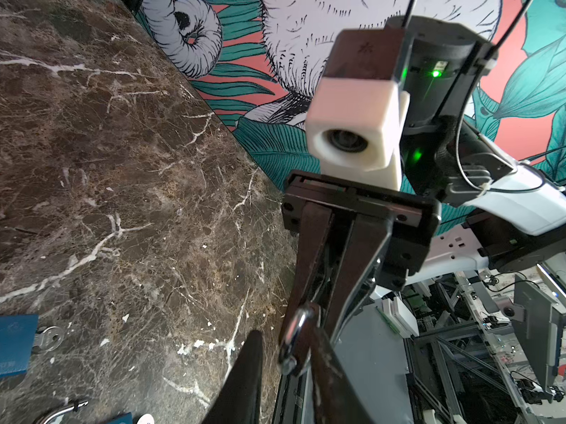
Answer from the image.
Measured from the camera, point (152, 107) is 459 millimetres away.
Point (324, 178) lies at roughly 167 millimetres from the camera.
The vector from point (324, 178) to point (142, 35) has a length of 620 millimetres.
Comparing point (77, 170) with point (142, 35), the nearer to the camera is point (77, 170).
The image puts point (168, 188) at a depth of 407 millimetres.
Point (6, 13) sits 327 millimetres from the camera.
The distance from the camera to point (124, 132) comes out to 389 millimetres.
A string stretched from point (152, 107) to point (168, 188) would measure 172 millimetres.
